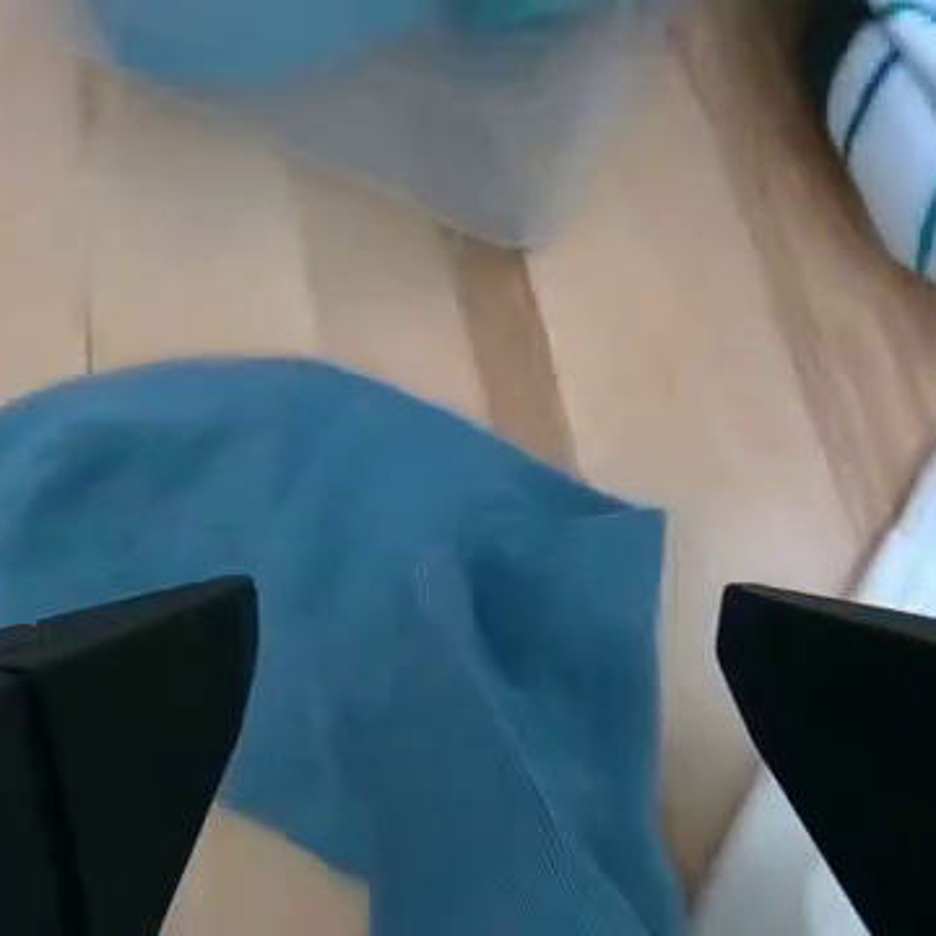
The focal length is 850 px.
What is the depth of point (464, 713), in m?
0.136
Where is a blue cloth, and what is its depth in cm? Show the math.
Position in the image: (360, 599)
Edges: (260, 820), (454, 414)
Apparent size = √((454 - 260)² + (820 - 414)²) = 450 px
Real size ≈ 7.6 cm
Distance = focal length × real size / apparent size = 850 × 7.6 / 450 = 14.4 cm
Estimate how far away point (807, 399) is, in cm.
15.4
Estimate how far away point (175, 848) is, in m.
0.086
